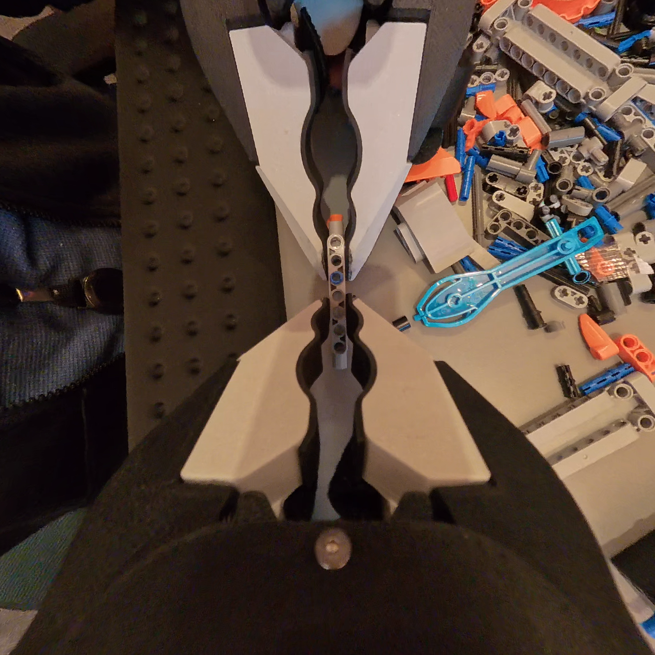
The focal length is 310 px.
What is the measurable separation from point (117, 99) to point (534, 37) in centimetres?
25.6

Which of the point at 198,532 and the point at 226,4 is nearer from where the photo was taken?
the point at 198,532

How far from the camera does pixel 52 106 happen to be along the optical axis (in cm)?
20.6

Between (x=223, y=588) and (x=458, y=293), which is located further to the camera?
(x=458, y=293)

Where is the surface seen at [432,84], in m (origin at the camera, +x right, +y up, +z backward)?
(0.037, 0.084, -0.108)

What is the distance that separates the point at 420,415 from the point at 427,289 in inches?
4.40

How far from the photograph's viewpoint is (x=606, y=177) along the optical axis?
156 millimetres

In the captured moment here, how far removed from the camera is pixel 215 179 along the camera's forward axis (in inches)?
7.49

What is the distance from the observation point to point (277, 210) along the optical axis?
0.200 meters

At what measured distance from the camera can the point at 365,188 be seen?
13.2 centimetres

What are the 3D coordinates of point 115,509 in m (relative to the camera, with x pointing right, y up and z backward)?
(-0.039, -0.034, -0.059)

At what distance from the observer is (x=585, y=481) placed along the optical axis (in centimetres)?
14.5

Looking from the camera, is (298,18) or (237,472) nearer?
(237,472)

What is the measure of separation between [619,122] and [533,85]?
46mm

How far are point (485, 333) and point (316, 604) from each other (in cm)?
15.2

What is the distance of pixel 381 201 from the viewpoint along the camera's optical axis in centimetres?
13.4

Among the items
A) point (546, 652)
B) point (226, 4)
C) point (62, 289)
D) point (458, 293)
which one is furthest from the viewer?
point (62, 289)

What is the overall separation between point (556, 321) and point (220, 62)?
18.2 centimetres

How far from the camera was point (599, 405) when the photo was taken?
0.141m

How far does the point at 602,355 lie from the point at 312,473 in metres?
0.154

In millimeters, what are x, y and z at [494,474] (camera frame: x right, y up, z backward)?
(35, -30, -63)

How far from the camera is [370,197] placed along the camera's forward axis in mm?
134

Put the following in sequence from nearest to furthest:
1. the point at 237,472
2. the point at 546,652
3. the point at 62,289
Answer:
the point at 546,652 < the point at 237,472 < the point at 62,289
